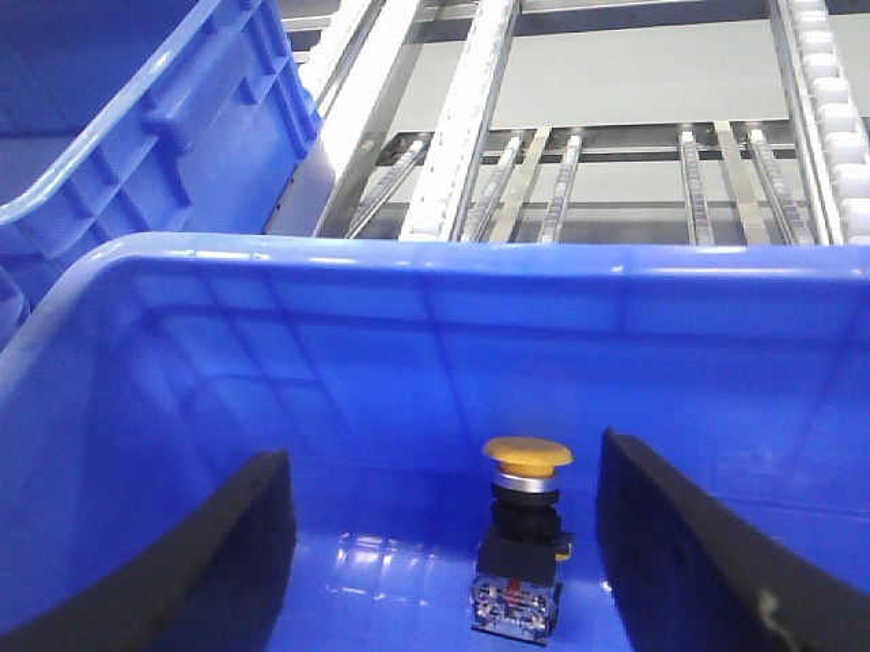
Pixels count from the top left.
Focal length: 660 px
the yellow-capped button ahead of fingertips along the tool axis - 13.1 cm.
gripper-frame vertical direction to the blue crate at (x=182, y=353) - Down.
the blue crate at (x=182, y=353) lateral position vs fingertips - 11.0 cm left.
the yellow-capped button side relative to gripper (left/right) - Right.
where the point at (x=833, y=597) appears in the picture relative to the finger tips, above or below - Below.
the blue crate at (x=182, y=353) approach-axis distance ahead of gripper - 16.8 cm.
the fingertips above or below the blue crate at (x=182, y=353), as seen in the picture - Below.
